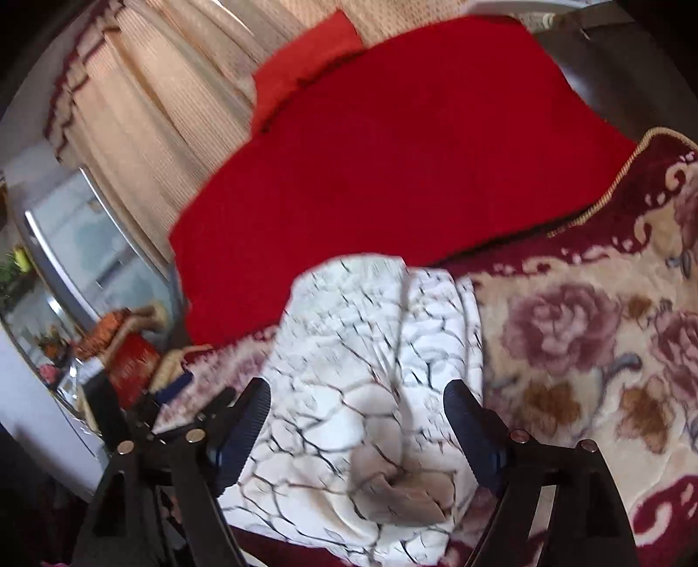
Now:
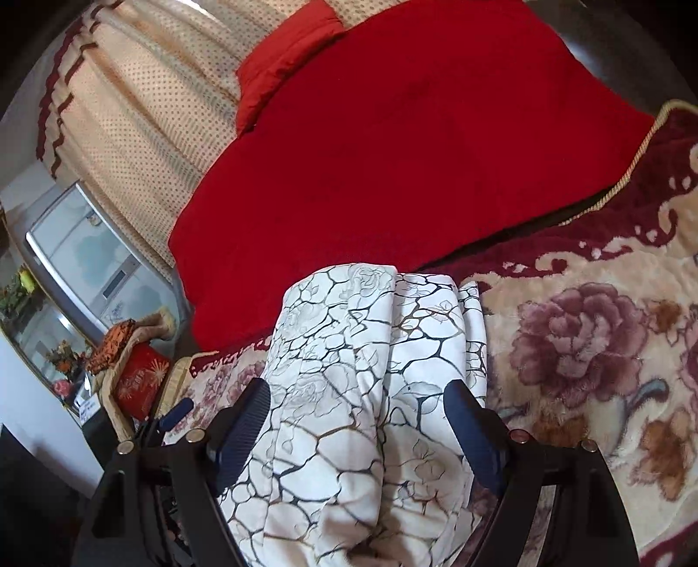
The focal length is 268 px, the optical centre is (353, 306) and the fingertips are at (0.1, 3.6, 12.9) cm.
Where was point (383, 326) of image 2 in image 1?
[395, 307]
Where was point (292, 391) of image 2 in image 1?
[311, 359]
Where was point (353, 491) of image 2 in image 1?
[379, 433]
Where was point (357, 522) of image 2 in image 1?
[384, 458]
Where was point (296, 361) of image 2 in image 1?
[313, 337]
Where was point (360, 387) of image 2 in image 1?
[377, 354]
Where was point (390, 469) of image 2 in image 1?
[406, 422]
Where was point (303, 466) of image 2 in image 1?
[326, 421]
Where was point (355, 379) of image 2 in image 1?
[372, 348]
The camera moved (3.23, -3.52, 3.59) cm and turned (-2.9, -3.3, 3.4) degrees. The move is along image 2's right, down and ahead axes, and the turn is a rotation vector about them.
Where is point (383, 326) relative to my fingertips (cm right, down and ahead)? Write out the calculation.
Same point in image 1: (395, 307)
Lens distortion: small
With the camera's turn undone = (395, 307) rotated by (2.9, 3.3, -3.4) degrees = (411, 290)
Shift in y = 290 - 326 = -36 px
Pixels from centre = 290 - 306 = -16 px
Depth = (focal length × move down - pixels from centre × move ahead) / shift = (268 × (-3.52) - (-16) × 3.59) / (-36) = (-943.36 - (-57.44)) / (-36) = -885.92 / (-36) = 24.6 cm
Right of the camera = (x - centre x) × depth / focal length = (383 - 353) × 24.6 / 268 = 2.8 cm
Down from the camera = (y - centre y) × depth / focal length = (326 - 306) × 24.6 / 268 = 1.8 cm
From the fingertips = (right, down, depth) - fingertips = (2.8, 1.8, 24.6) - (0.1, 3.6, 12.9) = (2.7, -1.8, 11.7) cm
If I closed now, would that point be between the fingertips? no
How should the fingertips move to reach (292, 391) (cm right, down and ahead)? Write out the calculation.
Same point in image 1: (311, 359)
Lens distortion: too large to triangulate
Estimated depth ≈ 23.3 cm
Right of the camera ≈ -5.6 cm
Down from the camera ≈ 7.8 cm
From the fingertips = (right, down, depth) - fingertips = (-5.6, 7.8, 23.3) - (0.1, 3.6, 12.9) = (-5.7, 4.2, 10.4) cm
If I closed now, would that point be between the fingertips? no
